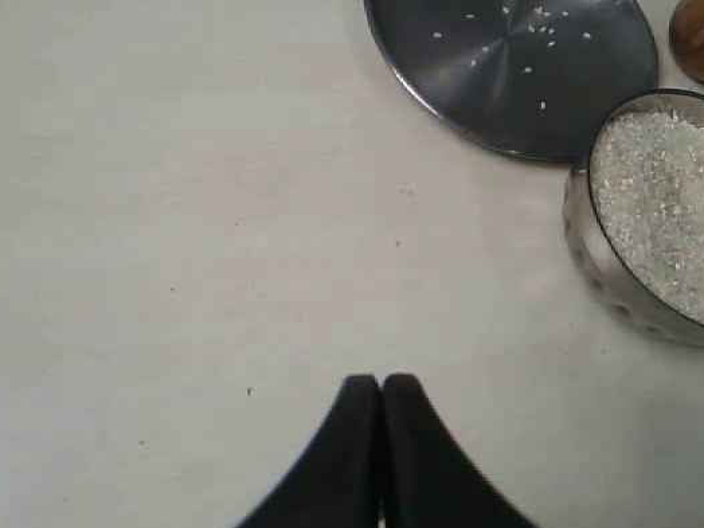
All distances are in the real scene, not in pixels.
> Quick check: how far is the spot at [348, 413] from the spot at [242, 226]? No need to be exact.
10in
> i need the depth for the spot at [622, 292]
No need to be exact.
12in
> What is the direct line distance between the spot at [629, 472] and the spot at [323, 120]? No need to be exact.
10in
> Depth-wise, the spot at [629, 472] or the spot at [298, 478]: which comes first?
The spot at [298, 478]
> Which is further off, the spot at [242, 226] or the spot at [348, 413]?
The spot at [242, 226]
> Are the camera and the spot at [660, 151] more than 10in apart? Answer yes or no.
Yes
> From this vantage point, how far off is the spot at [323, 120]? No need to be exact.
15in
